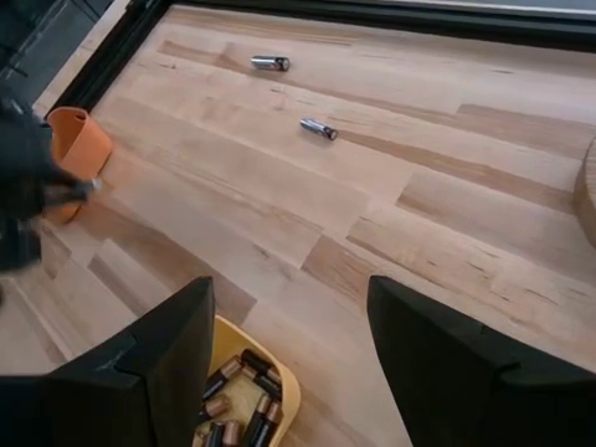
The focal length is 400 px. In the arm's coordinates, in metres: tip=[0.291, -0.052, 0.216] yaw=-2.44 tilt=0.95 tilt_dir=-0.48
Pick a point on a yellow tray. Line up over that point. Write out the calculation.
Yellow tray: at (237, 397)
Going straight down, the gripper lands at: (423, 385)
Error right in the image ~ -0.147 m
Error up in the image ~ -0.003 m
Image right, in the arm's axes = (cos(yaw), sin(yaw)) = (cos(-2.44), sin(-2.44)) = (-0.764, -0.645)
Image up, in the arm's axes = (-sin(yaw), cos(yaw)) = (0.645, -0.764)
Move = error right * image right + error up * image up = -0.147 * (-0.764, -0.645) + (-0.003) * (0.645, -0.764) = (0.110, 0.097) m
New position = tip + move = (0.291, -0.052) + (0.110, 0.097) = (0.401, 0.045) m
Distance to move = sqrt(0.110**2 + 0.097**2) = 0.147 m
Already lined up (within 0.02 m)? 0.147 >= 0.02, so no
